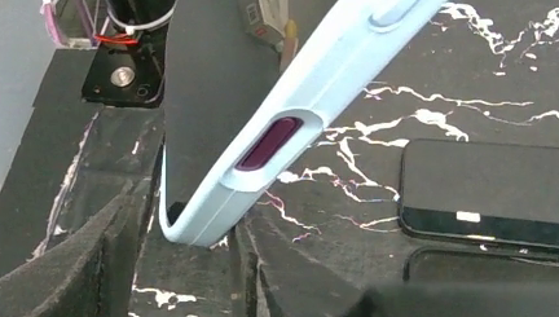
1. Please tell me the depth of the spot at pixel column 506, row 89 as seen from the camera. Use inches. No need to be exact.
17
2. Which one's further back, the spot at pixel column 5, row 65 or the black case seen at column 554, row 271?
spot at pixel column 5, row 65
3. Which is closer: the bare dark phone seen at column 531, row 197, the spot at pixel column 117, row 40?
bare dark phone seen at column 531, row 197
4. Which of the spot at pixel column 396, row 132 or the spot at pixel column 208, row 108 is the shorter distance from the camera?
spot at pixel column 208, row 108
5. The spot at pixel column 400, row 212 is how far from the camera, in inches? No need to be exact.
15
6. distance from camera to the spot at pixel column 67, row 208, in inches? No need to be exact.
16
